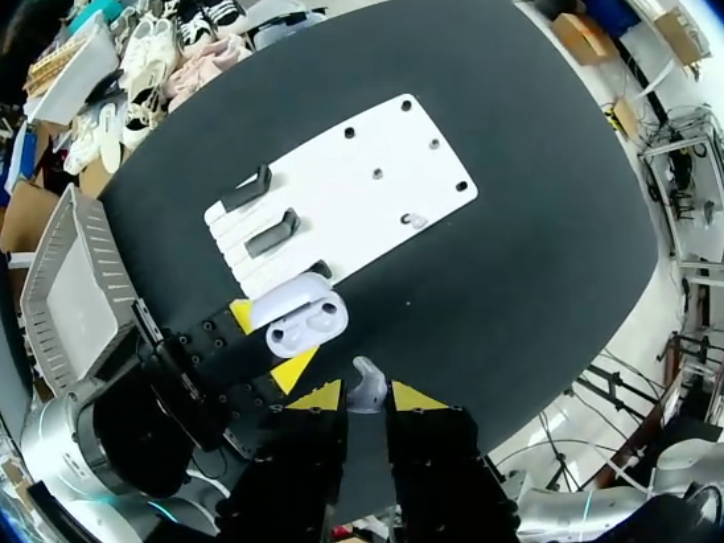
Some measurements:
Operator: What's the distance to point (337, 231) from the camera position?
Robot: It's 12 inches away.
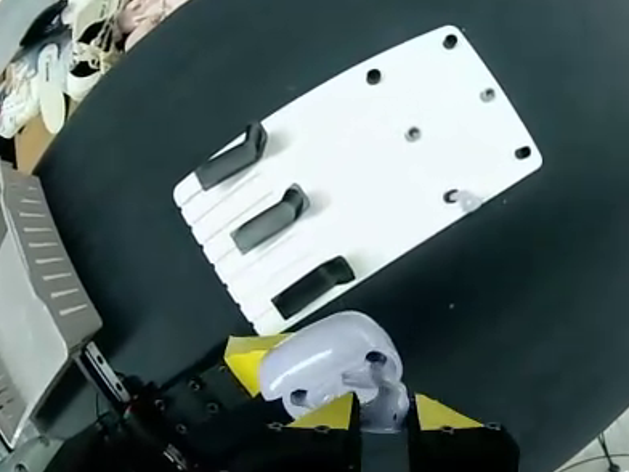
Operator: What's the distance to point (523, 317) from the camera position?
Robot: It's 11 inches away.
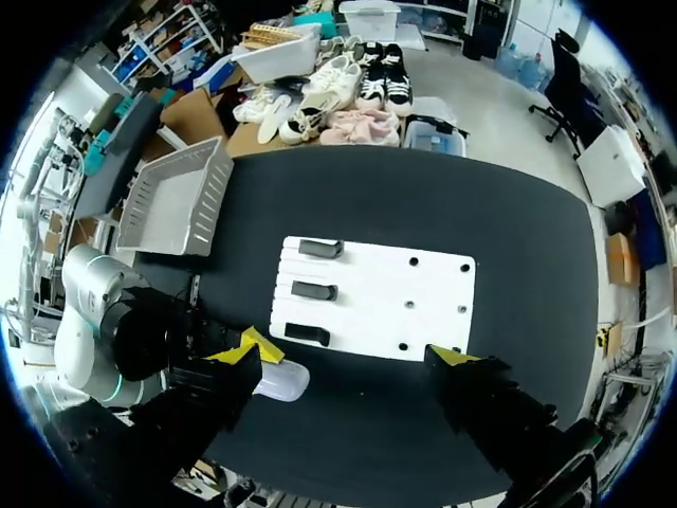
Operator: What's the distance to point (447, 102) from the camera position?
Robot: It's 50 inches away.
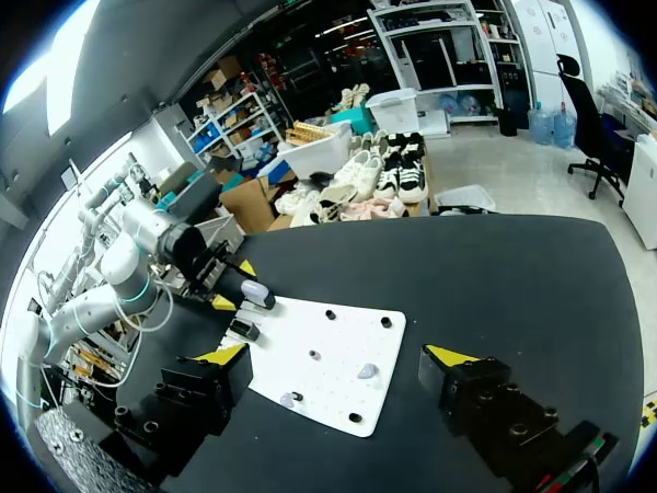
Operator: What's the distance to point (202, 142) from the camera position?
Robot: It's 155 inches away.
